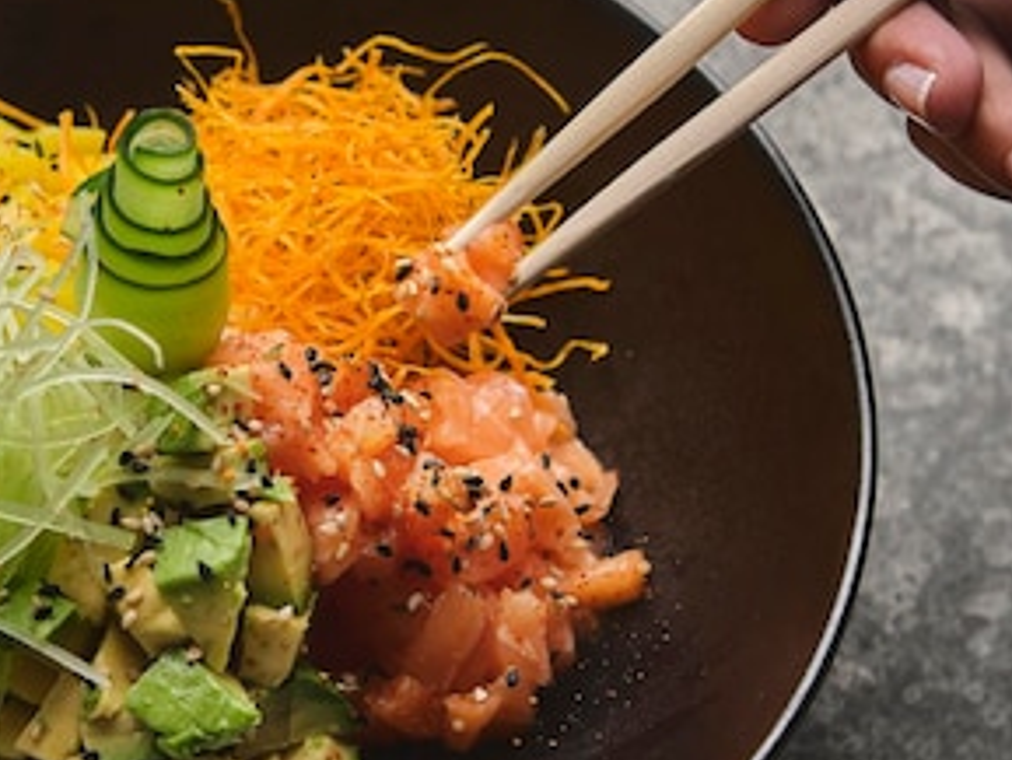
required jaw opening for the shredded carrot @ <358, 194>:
3 inches
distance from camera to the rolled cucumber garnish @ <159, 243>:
24 inches
